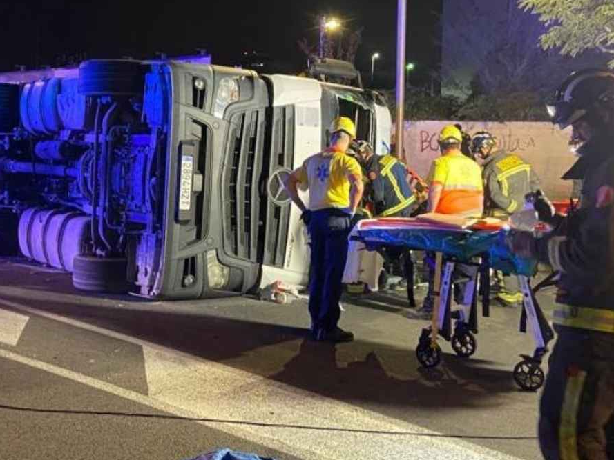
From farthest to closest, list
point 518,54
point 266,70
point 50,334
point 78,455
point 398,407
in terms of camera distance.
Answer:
point 518,54 → point 266,70 → point 50,334 → point 398,407 → point 78,455

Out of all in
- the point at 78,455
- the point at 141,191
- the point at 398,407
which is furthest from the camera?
the point at 141,191

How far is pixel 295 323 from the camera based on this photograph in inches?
337

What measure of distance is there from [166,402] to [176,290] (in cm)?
350

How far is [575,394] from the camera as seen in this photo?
11.4 ft

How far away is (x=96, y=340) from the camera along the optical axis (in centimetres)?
750

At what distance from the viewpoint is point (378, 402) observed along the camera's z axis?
6.10m

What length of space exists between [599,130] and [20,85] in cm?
1047

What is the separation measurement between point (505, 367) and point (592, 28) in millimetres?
12154

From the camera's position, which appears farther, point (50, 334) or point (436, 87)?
point (436, 87)

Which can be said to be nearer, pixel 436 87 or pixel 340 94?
pixel 340 94

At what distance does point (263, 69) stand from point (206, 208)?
9.07 feet

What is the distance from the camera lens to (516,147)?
909 inches

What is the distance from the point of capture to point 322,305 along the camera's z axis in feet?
25.3

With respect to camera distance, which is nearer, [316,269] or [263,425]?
[263,425]

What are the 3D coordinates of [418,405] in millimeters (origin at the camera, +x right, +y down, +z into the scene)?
(775, 1240, 6079)

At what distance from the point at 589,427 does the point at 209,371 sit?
375cm

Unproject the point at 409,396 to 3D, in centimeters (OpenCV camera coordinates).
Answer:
(74, 122, 627)

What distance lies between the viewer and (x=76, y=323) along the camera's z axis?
8146 millimetres

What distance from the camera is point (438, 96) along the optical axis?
28634 millimetres

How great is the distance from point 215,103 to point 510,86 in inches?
935

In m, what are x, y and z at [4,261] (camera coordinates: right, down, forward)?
(-4.47, 0.48, 11.94)

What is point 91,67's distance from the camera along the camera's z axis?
9212 mm
